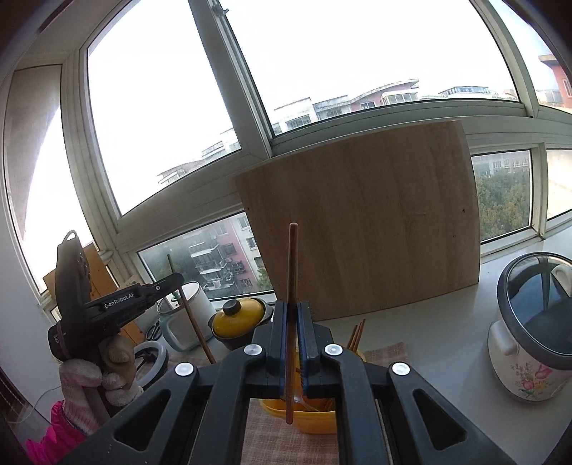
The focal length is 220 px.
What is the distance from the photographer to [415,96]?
1.283ft

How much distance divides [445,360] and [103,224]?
3.775 ft

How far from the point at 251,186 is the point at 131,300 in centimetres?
37.3

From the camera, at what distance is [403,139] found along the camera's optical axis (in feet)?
1.210

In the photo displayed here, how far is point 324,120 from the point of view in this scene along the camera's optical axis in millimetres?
467

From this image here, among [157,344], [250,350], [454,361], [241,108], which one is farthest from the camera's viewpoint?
[157,344]

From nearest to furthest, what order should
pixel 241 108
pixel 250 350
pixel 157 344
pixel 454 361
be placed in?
pixel 250 350
pixel 454 361
pixel 241 108
pixel 157 344

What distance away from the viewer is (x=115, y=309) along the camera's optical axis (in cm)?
14.4

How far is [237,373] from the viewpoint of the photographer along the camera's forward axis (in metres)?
0.061

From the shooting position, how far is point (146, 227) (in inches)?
24.87

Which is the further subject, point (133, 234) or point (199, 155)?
point (133, 234)

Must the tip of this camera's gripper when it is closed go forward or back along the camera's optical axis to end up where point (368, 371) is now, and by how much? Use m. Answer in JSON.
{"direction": "back", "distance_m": 0.065}

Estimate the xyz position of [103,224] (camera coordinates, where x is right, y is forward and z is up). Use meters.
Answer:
(-0.746, 0.653, 0.096)

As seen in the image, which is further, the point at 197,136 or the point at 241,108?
the point at 197,136

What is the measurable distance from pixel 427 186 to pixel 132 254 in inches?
39.95

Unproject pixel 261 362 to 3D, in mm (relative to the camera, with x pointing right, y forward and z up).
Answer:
(-10, 75, -43)

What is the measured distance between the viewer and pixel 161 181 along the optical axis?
23.14 inches

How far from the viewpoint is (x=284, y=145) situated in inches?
19.39

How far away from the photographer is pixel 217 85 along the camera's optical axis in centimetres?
41.4

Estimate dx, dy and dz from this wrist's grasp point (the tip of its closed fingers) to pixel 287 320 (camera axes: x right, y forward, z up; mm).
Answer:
(-1, -21, 0)

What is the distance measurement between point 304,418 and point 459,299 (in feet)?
1.509

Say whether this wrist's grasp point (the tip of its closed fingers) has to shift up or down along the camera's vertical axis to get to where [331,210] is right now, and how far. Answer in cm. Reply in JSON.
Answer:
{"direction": "up", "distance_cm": 11.7}

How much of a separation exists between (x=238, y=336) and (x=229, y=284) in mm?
294

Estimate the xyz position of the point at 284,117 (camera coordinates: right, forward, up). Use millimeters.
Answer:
(-9, 487, 331)

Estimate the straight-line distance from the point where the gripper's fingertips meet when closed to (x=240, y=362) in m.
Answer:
0.065

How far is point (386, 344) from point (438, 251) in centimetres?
24.2

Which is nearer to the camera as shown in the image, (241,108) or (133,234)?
(241,108)
